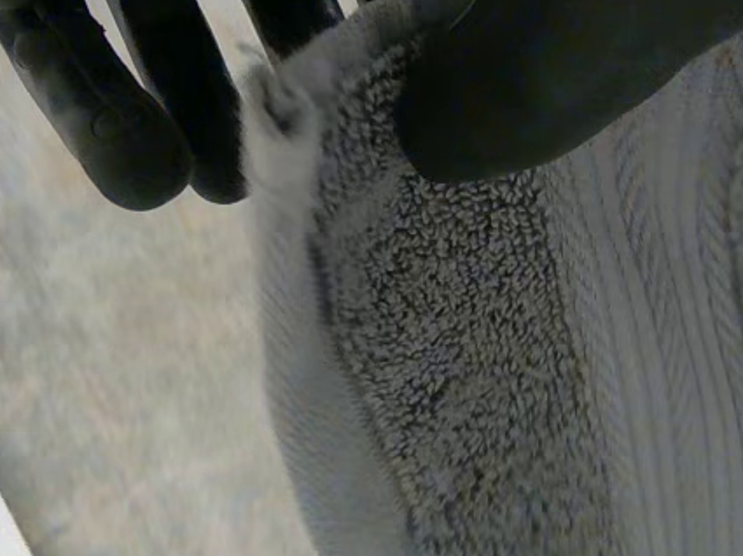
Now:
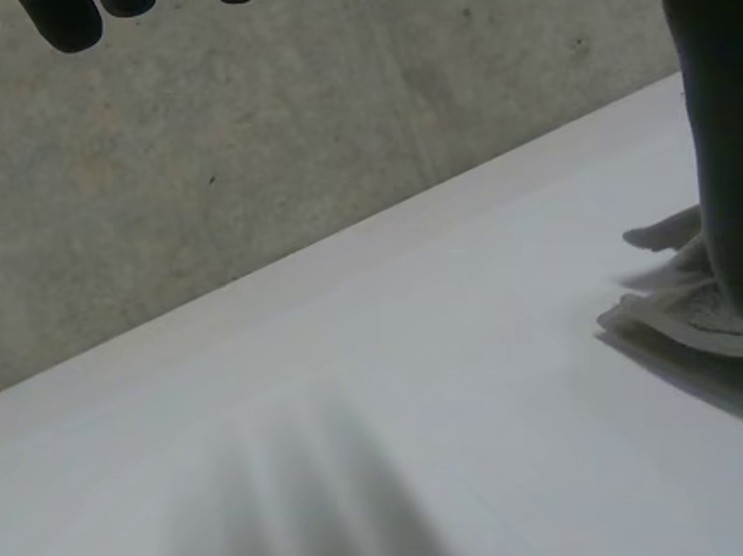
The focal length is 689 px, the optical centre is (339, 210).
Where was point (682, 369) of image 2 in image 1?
out of view
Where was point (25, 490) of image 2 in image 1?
out of view
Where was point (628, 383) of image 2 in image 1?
out of view
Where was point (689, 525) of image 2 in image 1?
out of view
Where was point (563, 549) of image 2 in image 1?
out of view
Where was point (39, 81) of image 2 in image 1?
[234, 292]
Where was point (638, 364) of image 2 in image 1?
out of view
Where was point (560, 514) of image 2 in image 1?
out of view
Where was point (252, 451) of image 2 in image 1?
out of view
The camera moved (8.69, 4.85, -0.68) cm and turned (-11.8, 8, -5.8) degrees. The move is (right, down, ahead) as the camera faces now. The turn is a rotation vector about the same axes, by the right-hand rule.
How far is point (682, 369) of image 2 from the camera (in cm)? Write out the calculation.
Same point in image 1: out of view, so can't triangulate
Depth ≈ 26.4 cm
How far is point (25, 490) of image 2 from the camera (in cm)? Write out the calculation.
Same point in image 1: out of view, so can't triangulate
Depth ≈ 40.7 cm
